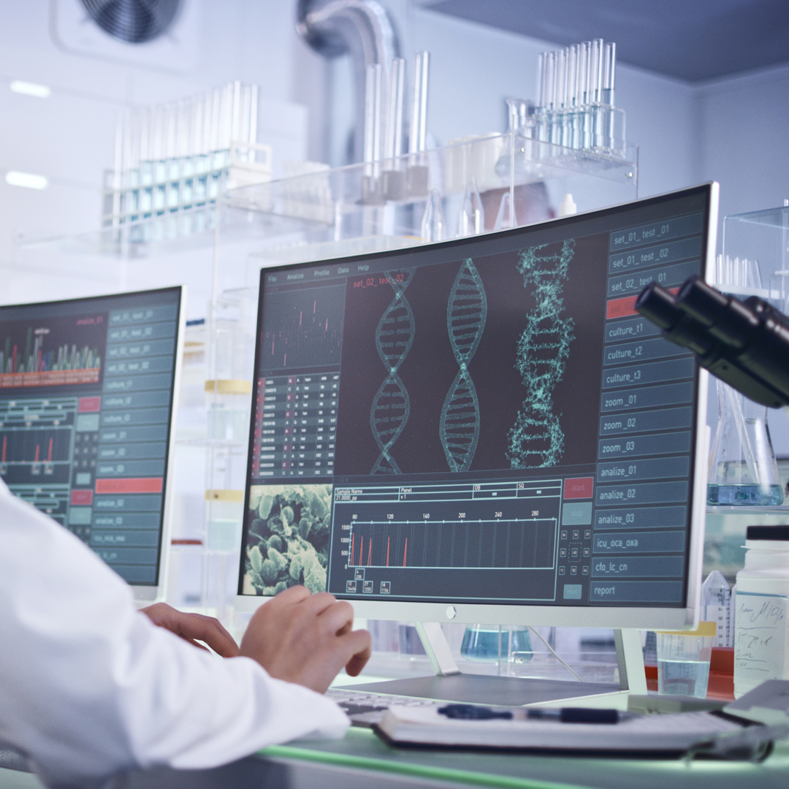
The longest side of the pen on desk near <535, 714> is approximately 0.14 m.
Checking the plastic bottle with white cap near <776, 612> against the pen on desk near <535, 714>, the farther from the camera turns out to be the plastic bottle with white cap.
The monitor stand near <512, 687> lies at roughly 1.66 m from the camera.
